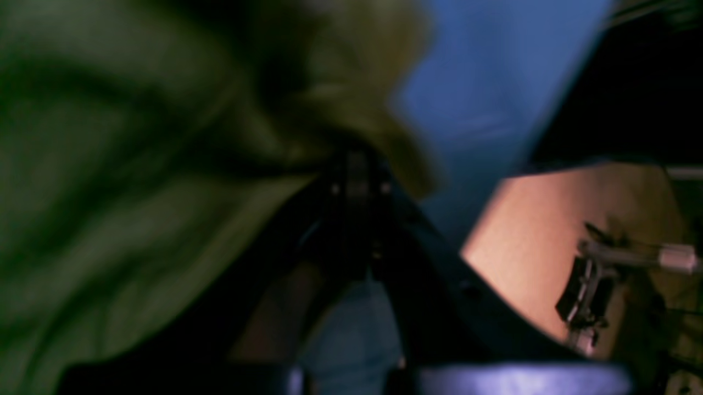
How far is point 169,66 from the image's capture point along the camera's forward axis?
10.4 centimetres

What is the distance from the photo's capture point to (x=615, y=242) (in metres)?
1.848

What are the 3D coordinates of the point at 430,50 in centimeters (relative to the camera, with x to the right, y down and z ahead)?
(3.9, -8.1, 16.0)

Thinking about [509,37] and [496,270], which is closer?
[509,37]

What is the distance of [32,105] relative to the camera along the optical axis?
0.295 ft

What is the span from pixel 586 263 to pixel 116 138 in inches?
80.38

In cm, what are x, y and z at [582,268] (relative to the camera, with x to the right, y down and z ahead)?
(122.4, 36.9, 160.8)

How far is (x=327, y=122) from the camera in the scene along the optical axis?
12.7 centimetres

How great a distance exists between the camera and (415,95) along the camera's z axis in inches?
6.11

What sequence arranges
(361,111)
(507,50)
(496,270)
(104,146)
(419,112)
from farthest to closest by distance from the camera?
1. (496,270)
2. (507,50)
3. (419,112)
4. (361,111)
5. (104,146)

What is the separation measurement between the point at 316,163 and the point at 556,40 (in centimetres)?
20.4

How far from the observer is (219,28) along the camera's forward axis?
0.112 m

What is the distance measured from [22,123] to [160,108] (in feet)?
0.123

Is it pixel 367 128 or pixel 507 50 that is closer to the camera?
pixel 367 128

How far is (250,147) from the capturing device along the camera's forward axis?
0.117 m

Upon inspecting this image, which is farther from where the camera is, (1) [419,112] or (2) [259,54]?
(1) [419,112]

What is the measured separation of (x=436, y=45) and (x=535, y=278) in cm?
163.9

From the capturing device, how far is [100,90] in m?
0.097

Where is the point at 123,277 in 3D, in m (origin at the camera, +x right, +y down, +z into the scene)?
(-0.080, 0.027, 0.101)

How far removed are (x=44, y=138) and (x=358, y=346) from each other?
143mm

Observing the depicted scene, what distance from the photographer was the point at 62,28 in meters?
0.091

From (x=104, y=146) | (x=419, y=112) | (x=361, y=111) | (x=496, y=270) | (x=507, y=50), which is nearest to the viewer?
(x=104, y=146)
